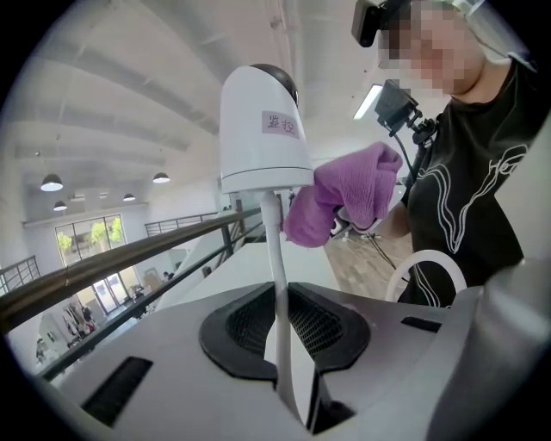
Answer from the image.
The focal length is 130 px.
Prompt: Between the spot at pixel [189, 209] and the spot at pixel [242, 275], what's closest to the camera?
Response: the spot at pixel [242, 275]

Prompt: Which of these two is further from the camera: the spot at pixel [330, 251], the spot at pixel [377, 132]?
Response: the spot at pixel [377, 132]

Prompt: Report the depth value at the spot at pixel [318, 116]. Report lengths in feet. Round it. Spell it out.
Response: eleven feet

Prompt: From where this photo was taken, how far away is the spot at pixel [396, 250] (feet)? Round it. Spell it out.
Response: six feet

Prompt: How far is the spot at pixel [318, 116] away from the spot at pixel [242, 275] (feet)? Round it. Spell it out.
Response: fifteen feet

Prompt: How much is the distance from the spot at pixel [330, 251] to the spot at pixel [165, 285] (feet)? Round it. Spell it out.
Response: nine feet

